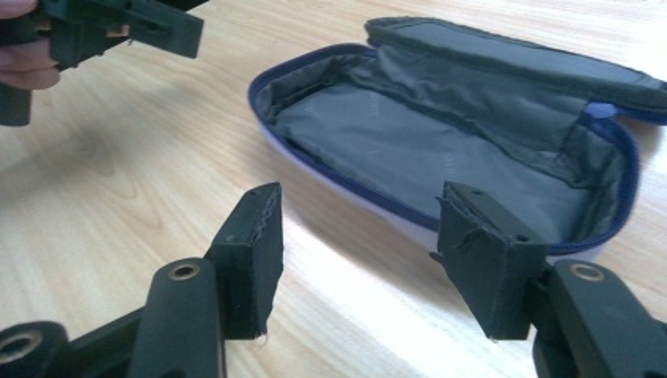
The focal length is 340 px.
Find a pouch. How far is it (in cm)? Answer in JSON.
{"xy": [456, 104], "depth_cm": 24.2}
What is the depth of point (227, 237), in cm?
7.1
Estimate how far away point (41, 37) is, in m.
0.213
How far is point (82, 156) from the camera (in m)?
0.279
